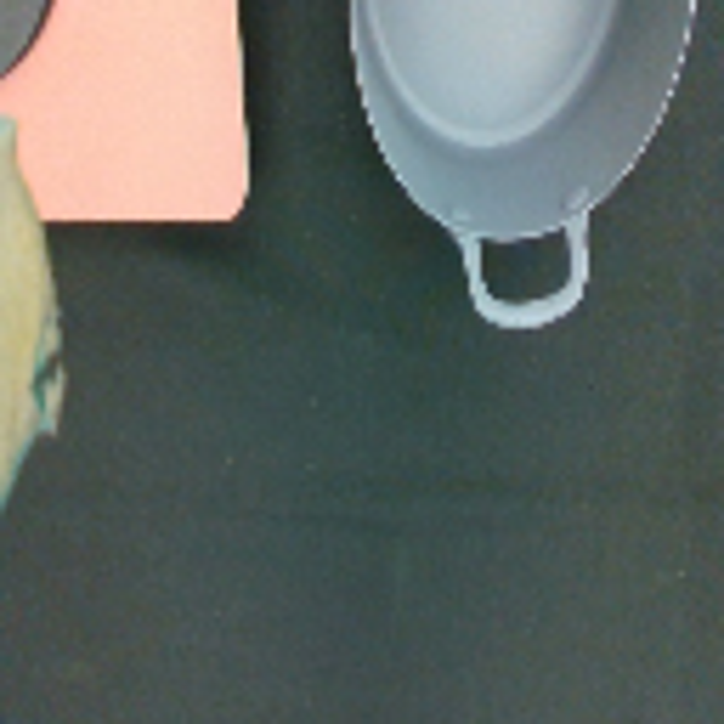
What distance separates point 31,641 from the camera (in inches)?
14.24

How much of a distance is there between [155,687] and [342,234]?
21.4cm

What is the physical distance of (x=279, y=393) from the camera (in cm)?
32.0

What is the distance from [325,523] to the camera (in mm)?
345

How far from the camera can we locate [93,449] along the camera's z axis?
32.4 cm

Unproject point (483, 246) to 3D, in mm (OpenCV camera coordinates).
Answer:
(53, -40, 301)

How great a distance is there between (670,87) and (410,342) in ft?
0.426

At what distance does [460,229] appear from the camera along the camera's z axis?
9.71 inches

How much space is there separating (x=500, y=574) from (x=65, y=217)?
9.48 inches

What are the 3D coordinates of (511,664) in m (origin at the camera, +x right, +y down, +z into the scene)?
(0.082, 0.120, 0.376)

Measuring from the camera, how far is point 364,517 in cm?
34.4

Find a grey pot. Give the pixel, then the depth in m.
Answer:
[523,98], 0.284 m

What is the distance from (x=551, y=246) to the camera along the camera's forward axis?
0.302m

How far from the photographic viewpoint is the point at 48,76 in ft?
0.836

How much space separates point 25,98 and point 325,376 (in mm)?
146

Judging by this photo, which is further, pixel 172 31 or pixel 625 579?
pixel 625 579
